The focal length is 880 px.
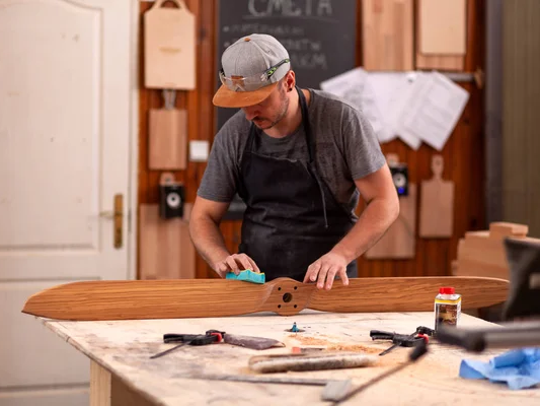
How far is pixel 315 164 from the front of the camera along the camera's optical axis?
3.12m

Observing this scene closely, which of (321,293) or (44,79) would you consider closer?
(321,293)

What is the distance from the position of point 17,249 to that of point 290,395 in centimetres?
287

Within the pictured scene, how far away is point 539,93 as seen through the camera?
475 centimetres

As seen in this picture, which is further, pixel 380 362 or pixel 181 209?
pixel 181 209

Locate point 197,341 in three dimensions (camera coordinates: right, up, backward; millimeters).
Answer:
(-183, -347, -2207)

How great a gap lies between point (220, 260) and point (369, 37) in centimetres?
210

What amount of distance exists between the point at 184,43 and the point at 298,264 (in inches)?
65.8

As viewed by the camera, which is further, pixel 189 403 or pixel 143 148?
pixel 143 148

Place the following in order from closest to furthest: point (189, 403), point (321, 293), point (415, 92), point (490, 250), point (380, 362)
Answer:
point (189, 403), point (380, 362), point (321, 293), point (490, 250), point (415, 92)

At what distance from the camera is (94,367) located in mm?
2262

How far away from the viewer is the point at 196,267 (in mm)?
4519

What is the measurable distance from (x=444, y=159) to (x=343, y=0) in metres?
1.04

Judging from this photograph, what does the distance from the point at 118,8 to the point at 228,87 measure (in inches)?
68.2

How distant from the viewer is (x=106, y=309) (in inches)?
101

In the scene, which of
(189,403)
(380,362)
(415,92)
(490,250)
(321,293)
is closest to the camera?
(189,403)

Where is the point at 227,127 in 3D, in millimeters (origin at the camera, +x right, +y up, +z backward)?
(-156, 277, -3233)

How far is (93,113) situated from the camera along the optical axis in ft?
14.4

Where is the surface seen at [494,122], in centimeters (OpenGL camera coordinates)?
(124, 44, -487)

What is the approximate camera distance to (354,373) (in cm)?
194

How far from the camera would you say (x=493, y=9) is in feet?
15.9

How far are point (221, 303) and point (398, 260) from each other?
2325 millimetres

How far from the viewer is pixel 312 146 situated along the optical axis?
122 inches
